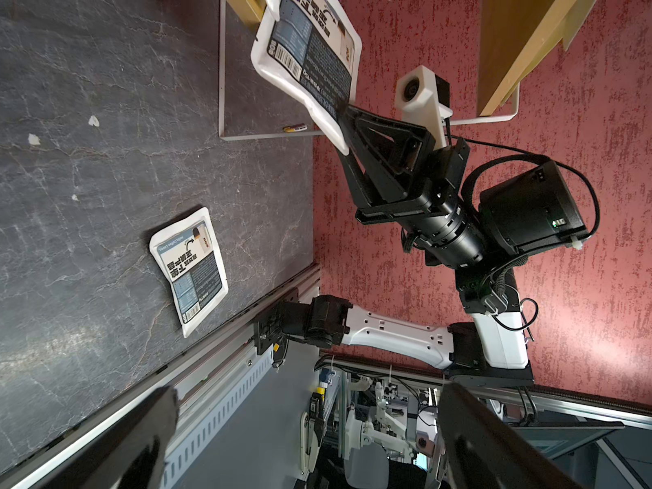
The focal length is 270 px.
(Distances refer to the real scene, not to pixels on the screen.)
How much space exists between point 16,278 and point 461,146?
13.53 inches

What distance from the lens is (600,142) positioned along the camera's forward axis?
2.190 ft

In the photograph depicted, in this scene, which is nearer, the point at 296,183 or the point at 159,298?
the point at 159,298

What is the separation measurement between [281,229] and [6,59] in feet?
1.480

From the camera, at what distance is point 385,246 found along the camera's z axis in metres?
0.820

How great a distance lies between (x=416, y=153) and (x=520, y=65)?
0.098 m

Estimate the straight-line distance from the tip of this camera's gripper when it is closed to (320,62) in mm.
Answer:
221

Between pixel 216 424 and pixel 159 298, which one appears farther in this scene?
pixel 216 424

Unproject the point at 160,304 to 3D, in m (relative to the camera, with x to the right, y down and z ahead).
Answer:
(-0.183, 0.062, 0.292)

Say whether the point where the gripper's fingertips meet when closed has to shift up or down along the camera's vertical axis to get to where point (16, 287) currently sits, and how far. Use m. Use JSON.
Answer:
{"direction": "up", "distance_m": 0.022}

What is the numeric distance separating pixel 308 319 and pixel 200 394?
22.3 cm

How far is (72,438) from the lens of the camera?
212 millimetres

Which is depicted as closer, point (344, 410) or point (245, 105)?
point (245, 105)

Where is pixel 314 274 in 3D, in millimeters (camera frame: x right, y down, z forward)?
(-38, 85, 822)

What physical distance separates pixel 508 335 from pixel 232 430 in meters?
0.429

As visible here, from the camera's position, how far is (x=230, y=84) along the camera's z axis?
395mm

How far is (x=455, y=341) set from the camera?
1.651ft

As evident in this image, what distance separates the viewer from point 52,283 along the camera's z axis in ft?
0.637

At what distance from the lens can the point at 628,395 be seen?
0.721 metres

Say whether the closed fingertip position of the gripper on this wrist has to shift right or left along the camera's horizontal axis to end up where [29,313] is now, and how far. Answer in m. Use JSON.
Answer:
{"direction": "left", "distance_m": 0.205}

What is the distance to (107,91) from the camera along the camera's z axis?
0.745 feet

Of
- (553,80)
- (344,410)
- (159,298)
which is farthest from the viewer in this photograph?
(344,410)

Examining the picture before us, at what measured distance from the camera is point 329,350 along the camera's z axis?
0.907m

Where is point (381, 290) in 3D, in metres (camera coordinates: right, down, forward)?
(0.163, 0.129, 0.842)

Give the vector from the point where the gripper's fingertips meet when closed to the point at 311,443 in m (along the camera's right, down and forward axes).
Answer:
(-0.037, 0.459, 0.658)

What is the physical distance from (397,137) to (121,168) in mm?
251

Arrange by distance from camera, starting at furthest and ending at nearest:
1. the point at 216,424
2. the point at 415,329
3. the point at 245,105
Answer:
the point at 415,329, the point at 245,105, the point at 216,424
